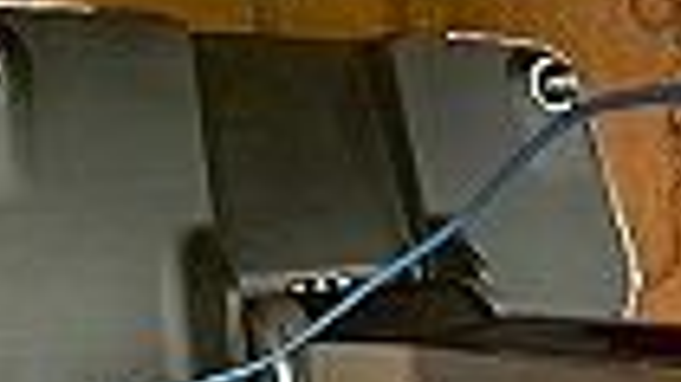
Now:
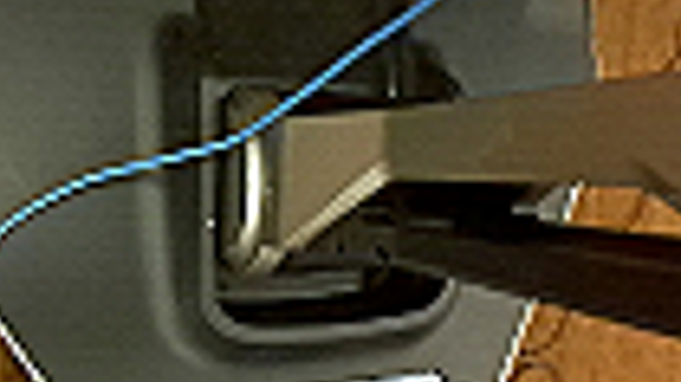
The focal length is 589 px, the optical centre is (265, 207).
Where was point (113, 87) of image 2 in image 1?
[140, 306]
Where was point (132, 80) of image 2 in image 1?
[159, 297]
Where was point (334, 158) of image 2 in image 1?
out of view
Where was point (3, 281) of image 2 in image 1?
out of view
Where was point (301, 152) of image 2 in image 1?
[333, 374]
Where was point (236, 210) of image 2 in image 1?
out of view
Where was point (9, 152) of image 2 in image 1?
out of view
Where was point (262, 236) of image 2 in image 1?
out of view
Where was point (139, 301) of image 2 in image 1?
out of view
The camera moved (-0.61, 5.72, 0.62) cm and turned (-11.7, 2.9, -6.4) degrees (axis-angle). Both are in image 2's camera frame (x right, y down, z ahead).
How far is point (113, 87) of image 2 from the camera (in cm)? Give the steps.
In image 1: (140, 306)
Lens distortion: small
With the camera's turn undone = (140, 306) rotated by (11.7, -2.9, 6.4) degrees = (106, 169)
Shift in y = 169 - 87 = 82 px
Pixels from centre = 169 - 207 = -38 px
Depth = (focal length * move down - pixels from centre * move ahead) / shift = (589 * 5.72 - (-38) * 0.62) / 82 = (3369.08 - (-23.56)) / 82 = 3392.64 / 82 = 41.4 cm
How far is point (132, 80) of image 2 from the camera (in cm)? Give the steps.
In image 1: (159, 297)
Lens distortion: small
With the camera's turn undone = (159, 297) rotated by (11.7, -2.9, 6.4) degrees = (126, 162)
Shift in y = 162 - 80 = 82 px
Pixels from centre = 162 - 207 = -45 px
Depth = (focal length * move down - pixels from centre * move ahead) / shift = (589 * 5.72 - (-45) * 0.62) / 82 = (3369.08 - (-27.9)) / 82 = 3396.98 / 82 = 41.4 cm
